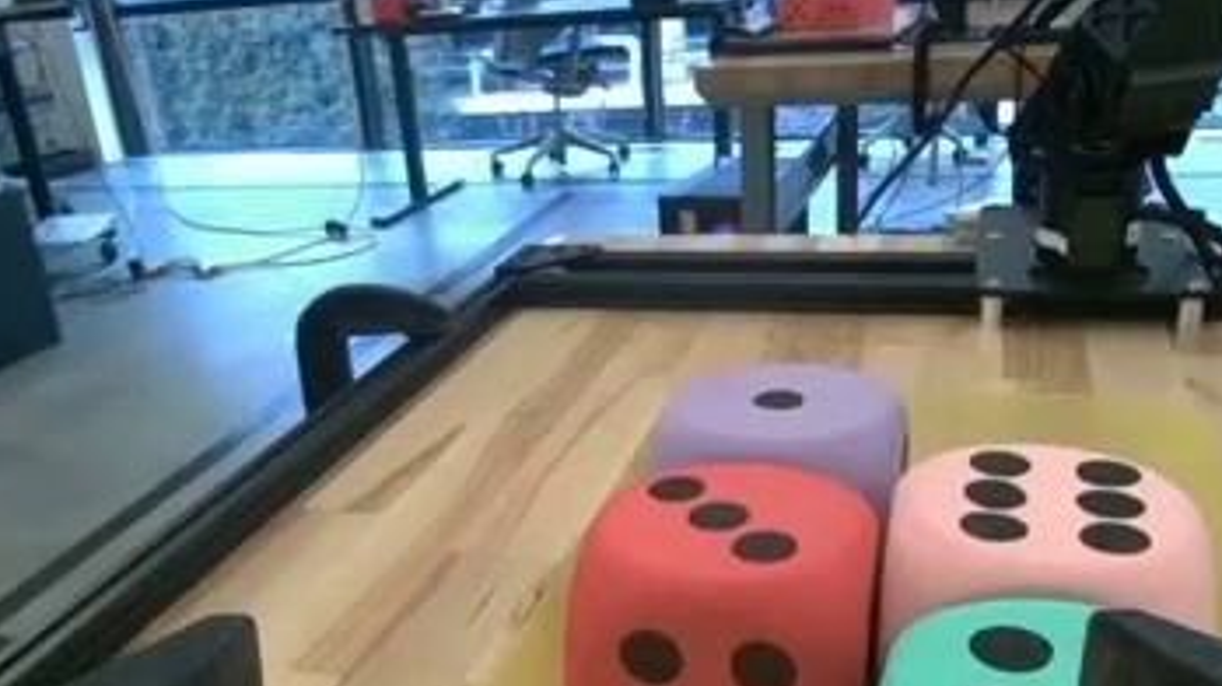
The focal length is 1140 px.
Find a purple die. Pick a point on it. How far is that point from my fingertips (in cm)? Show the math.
Where the fingertips would meet: pixel (691, 658), depth: about 11.0 cm
Purple die: pixel (793, 414), depth: about 37.4 cm
Ahead = object depth - fingertip depth = 37.4 - 11.0 = 26.4 cm
Right of the fingertips: about 5.8 cm
Down from the fingertips: about -3.4 cm
Distance = sqrt(ahead^2 + right^2 + down^2) = sqrt(26.4^2 + 5.8^2 + (-3.4)^2) = 27.2 cm
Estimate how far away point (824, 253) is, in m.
0.779
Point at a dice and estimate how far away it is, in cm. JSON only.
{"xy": [723, 582], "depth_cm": 28.3}
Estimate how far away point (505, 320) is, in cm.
76.0
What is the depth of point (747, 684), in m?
0.285
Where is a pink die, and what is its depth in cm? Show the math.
Location: (1024, 519)
Edge pixels: (888, 552), (1205, 529)
Span in pixels = sqrt((1205 - 888)^2 + (552 - 529)^2) = 318 px
True span: about 8.0 cm
Distance from the camera = focal length * true span / span in pixels = 1140 * 8.0 / 318 = 28.7 cm
